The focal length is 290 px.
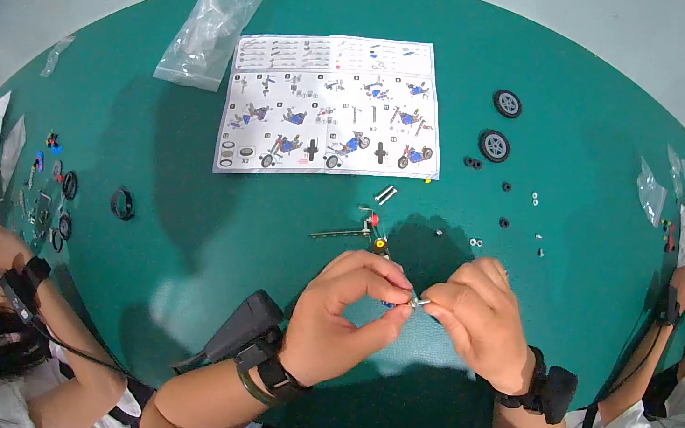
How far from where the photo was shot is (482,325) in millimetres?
173

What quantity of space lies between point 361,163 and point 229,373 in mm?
232

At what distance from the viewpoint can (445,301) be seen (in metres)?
0.188

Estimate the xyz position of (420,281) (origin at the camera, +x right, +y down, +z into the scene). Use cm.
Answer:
(7.9, 6.8, 27.7)

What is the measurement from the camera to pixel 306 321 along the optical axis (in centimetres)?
19.1

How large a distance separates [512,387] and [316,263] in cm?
22.2

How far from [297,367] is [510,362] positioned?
169 mm

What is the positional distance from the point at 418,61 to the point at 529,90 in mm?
153

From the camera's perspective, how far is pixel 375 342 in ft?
0.621

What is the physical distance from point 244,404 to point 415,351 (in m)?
0.179

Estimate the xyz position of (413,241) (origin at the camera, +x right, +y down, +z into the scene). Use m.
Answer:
(0.070, 0.027, 0.277)

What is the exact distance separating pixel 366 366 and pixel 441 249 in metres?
0.146

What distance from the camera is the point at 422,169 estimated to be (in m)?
0.277

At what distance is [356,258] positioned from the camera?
21.7 cm

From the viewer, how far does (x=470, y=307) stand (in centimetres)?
17.6

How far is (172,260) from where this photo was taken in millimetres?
272

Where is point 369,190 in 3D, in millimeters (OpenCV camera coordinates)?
(26, -23, 278)

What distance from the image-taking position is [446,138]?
0.927ft
